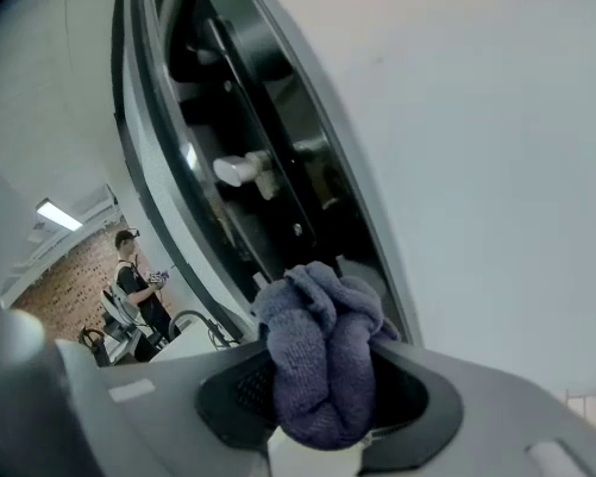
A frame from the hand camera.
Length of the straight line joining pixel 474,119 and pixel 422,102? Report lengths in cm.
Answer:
Around 2.7 cm
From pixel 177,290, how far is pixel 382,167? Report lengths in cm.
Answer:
Around 305.5 cm
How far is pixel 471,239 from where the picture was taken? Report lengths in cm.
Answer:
Around 8.0 cm
